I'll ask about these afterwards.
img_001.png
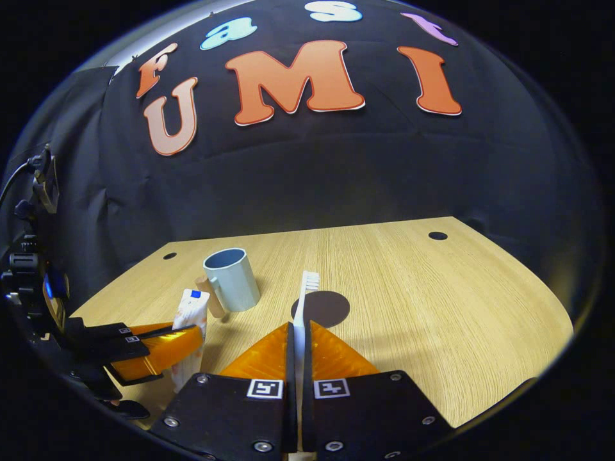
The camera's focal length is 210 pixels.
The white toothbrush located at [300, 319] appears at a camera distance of 13.9 centimetres.
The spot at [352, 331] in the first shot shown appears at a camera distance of 22.6 centimetres.
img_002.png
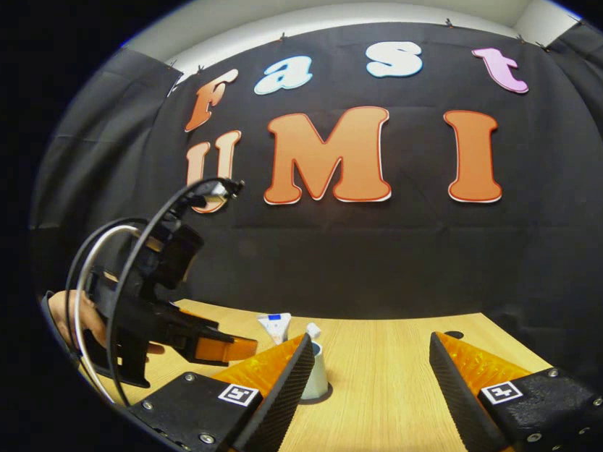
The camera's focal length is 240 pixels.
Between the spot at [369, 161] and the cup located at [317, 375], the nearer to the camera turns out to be the cup located at [317, 375].
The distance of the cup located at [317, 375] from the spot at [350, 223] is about 40.8 centimetres.
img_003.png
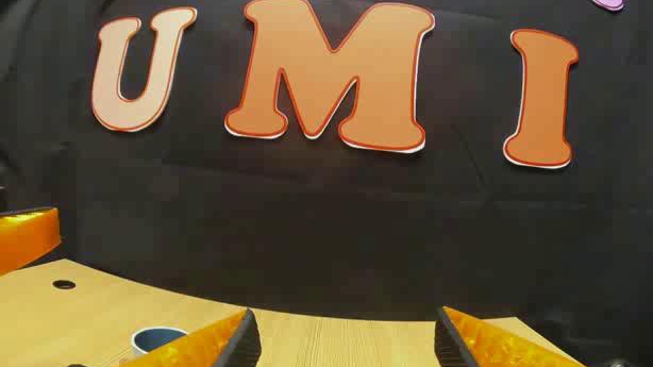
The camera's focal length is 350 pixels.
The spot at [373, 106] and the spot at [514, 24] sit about 33.1 centimetres from each other.
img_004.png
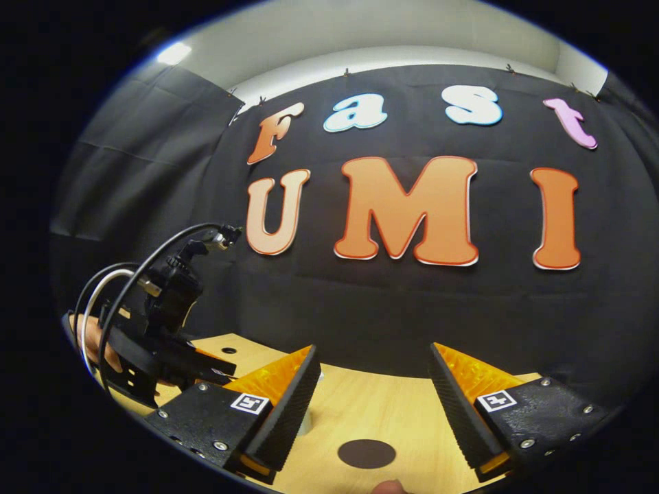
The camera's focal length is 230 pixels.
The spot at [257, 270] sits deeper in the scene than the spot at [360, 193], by 15.8 centimetres.
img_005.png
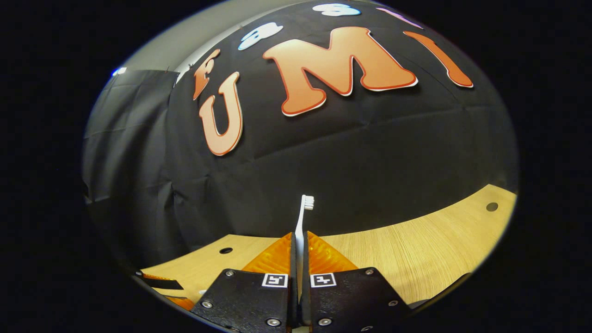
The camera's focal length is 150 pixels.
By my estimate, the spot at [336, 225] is 35.5 centimetres from the camera.
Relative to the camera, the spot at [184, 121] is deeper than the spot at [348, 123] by 29.5 centimetres.
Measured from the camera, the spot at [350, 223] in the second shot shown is 57.1 centimetres away.
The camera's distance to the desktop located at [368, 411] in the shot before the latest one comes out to 32.0 centimetres.
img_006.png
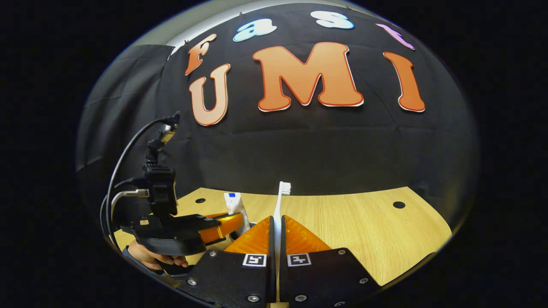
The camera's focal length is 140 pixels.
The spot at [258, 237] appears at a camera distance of 9.8 centimetres.
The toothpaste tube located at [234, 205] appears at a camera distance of 25.8 centimetres.
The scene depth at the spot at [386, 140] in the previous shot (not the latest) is 26.3 centimetres.
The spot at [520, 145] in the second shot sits 36.3 centimetres from the camera.
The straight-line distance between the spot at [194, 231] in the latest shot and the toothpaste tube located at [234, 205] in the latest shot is 12.6 centimetres.
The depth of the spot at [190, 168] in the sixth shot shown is 69.3 centimetres.
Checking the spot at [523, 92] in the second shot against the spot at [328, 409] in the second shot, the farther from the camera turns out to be the spot at [523, 92] in the second shot.
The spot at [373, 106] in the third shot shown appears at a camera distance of 55.1 centimetres.
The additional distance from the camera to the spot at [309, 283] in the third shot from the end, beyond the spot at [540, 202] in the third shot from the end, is 29.0 centimetres.
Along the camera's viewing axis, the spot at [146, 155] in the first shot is 56.1 centimetres out.
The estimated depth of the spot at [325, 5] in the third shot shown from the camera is 55.7 centimetres.
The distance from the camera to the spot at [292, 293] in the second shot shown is 64.4 centimetres.
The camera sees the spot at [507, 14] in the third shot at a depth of 49.7 centimetres.
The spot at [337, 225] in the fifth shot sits 35.4 centimetres from the camera.
